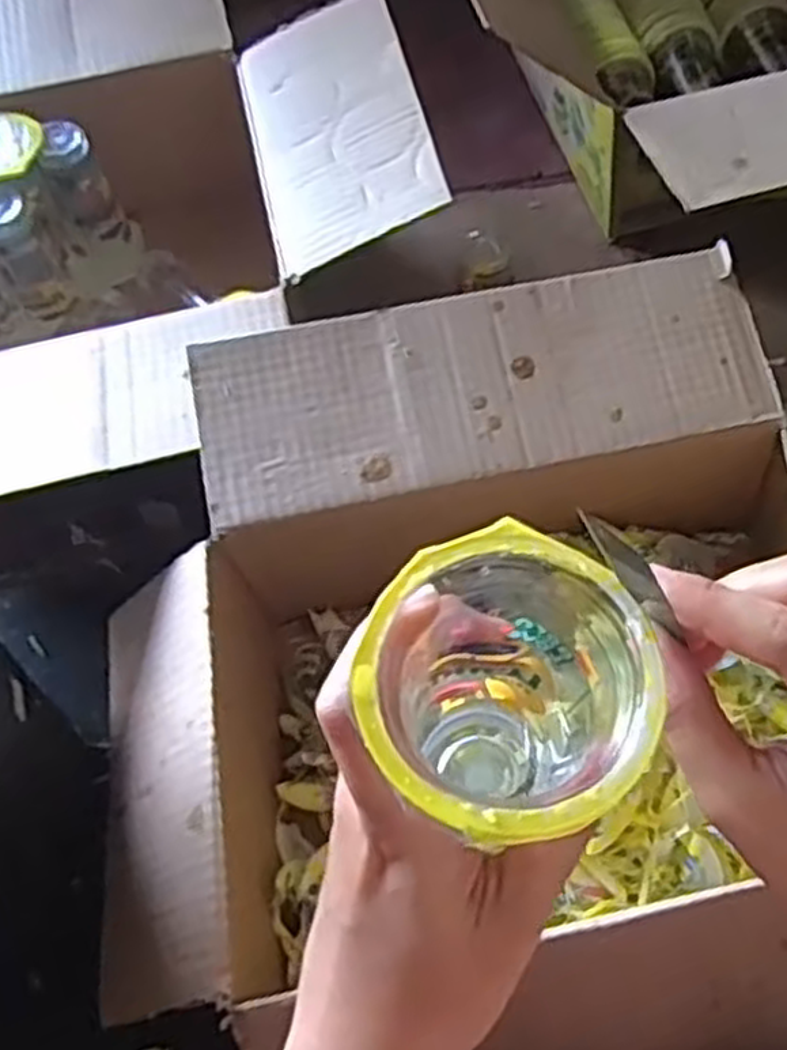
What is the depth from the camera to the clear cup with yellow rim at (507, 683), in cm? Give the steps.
Opposite edges: (509, 516), (509, 849)
Physical size across the view ≈ 9.7 cm
Size in pixels = 849 - 516 = 333 px
Focal length ≈ 960 px
Depth = focal length × physical size / size in pixels = 960 × 9.7 / 333 = 28.0 cm
